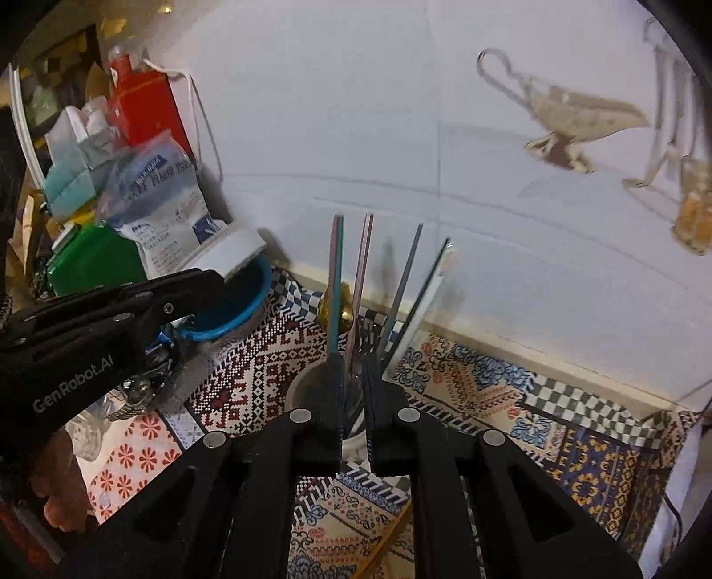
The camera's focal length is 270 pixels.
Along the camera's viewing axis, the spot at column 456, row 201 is 8 in out.
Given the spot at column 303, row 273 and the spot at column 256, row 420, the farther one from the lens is the spot at column 303, row 273.
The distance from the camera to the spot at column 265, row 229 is 17 in.
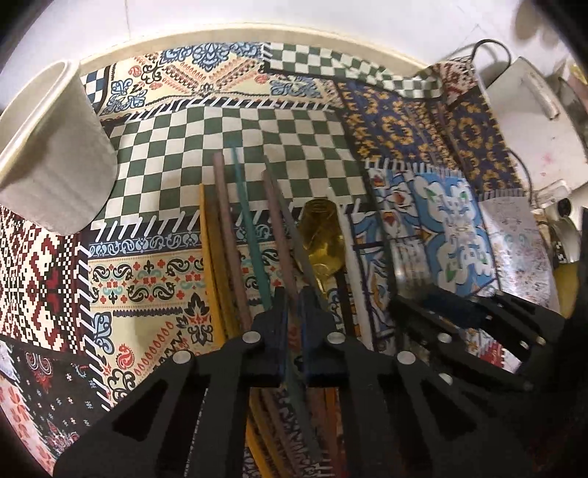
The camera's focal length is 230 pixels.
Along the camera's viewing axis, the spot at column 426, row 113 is 10 in out.
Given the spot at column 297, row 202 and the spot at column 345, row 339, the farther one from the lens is the spot at column 297, row 202.
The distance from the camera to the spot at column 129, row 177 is 5 in.
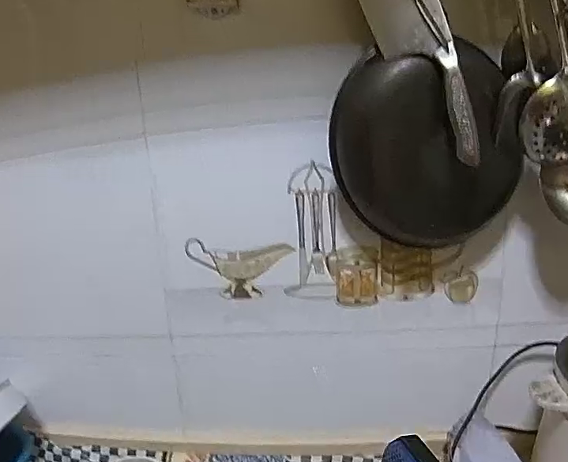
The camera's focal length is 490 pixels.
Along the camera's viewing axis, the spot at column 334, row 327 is 24 in out.
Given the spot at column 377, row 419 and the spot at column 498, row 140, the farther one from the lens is the spot at column 377, row 419.
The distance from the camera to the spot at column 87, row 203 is 23 in.
